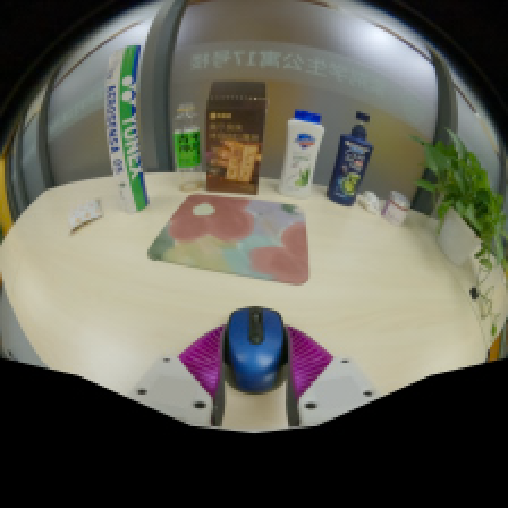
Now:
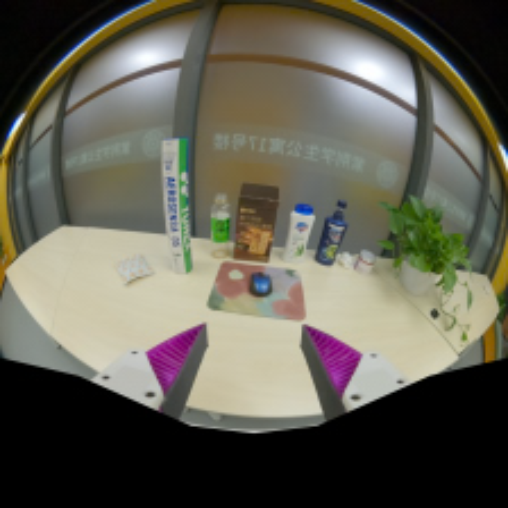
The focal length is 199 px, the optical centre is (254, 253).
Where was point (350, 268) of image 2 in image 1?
[376, 213]
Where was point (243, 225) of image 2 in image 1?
[216, 138]
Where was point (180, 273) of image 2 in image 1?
[130, 212]
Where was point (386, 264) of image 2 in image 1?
[418, 218]
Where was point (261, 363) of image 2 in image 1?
hidden
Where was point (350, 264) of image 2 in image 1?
[376, 207]
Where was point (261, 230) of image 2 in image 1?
[243, 143]
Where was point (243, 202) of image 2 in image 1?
[214, 106]
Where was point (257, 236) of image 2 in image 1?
[237, 154]
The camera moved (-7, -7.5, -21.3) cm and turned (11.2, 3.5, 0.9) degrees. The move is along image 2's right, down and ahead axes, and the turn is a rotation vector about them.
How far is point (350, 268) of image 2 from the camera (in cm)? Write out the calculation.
Same point in image 1: (376, 213)
Lens distortion: too large to triangulate
Estimated depth ~ 68.6 cm
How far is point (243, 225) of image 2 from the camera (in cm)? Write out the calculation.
Same point in image 1: (216, 138)
Lens distortion: too large to triangulate
Estimated depth ~ 59.3 cm
